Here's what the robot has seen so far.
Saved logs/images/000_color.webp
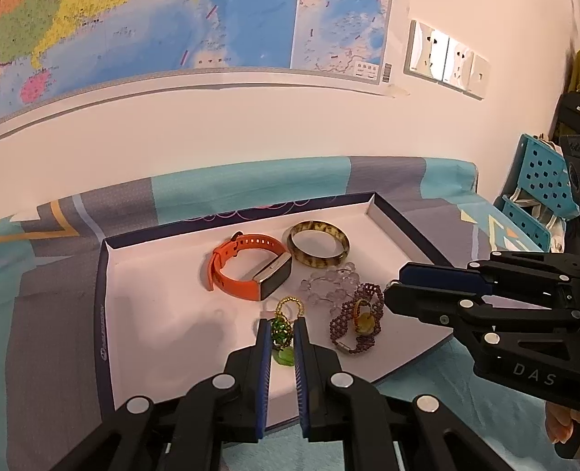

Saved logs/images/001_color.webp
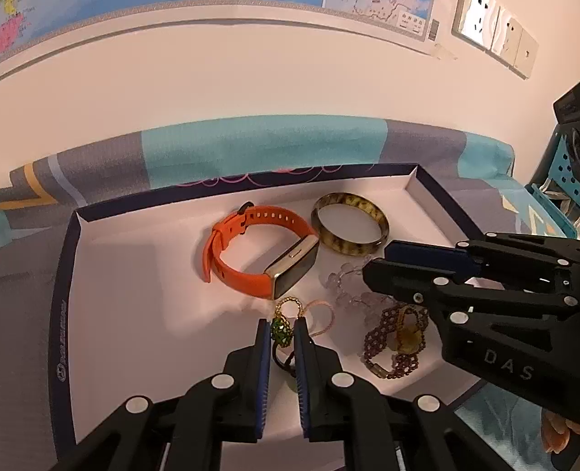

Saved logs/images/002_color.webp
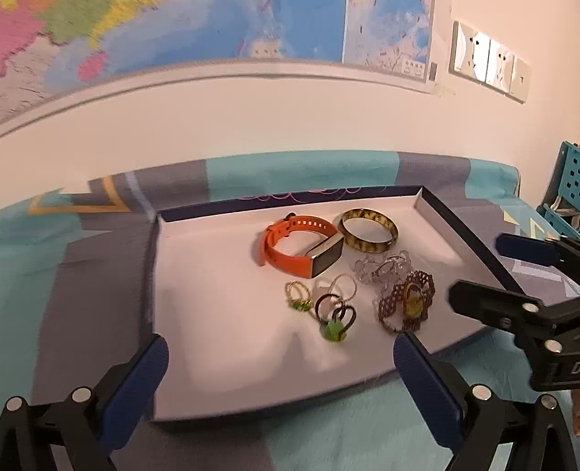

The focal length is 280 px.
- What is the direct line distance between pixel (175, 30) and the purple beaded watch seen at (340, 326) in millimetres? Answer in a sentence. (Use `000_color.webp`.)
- I'd say 307 mm.
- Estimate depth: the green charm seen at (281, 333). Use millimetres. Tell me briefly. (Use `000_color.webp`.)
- Roughly 126 mm from the viewpoint.
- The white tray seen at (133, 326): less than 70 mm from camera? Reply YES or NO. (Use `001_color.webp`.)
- NO
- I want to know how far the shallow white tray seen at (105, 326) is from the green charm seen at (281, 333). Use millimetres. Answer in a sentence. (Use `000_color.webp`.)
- They're about 130 mm apart.
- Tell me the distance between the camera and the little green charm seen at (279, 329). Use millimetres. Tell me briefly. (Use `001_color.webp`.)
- 125 mm or so.
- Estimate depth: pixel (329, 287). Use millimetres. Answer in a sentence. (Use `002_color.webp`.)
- It's roughly 214 mm from the lens.
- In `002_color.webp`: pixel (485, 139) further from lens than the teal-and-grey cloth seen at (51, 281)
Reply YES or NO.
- YES
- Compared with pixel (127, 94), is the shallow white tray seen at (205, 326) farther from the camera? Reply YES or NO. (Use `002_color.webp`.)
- NO
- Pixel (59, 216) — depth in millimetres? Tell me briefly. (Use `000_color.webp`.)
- Approximately 226 mm.
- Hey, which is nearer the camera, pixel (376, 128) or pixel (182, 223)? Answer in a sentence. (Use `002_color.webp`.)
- I'd say pixel (182, 223).
